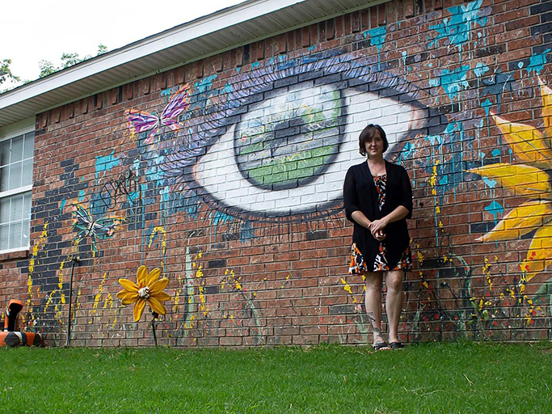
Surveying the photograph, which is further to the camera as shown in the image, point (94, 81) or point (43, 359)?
point (94, 81)

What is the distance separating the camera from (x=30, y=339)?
323 inches

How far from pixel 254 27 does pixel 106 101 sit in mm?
2446

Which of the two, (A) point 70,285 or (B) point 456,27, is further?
(A) point 70,285

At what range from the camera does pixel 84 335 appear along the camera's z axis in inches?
314

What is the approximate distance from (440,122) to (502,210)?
88cm

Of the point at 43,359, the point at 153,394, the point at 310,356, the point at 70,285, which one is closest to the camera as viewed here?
the point at 153,394

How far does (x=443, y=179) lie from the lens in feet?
18.5

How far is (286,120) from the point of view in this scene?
6.67m

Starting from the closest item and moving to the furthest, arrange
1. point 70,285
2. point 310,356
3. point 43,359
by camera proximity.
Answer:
point 310,356 < point 43,359 < point 70,285

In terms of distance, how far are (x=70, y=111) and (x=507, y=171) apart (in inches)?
219

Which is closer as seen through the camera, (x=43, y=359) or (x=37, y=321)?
(x=43, y=359)

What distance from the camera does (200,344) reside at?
693 cm

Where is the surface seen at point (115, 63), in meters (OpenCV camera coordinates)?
(-1.77, -1.58, 7.87)

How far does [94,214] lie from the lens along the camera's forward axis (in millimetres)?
8214

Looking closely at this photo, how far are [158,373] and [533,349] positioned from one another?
2377 millimetres

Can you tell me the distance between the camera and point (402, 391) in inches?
133

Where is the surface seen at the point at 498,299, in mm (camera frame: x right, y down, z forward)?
(1620, 674, 5229)

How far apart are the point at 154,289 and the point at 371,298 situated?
253 centimetres

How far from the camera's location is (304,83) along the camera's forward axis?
6.63 meters

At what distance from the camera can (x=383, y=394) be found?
10.9 feet

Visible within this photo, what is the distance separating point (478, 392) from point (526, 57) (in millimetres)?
3090

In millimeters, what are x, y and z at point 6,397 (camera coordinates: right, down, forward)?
(-1347, 950, 3566)
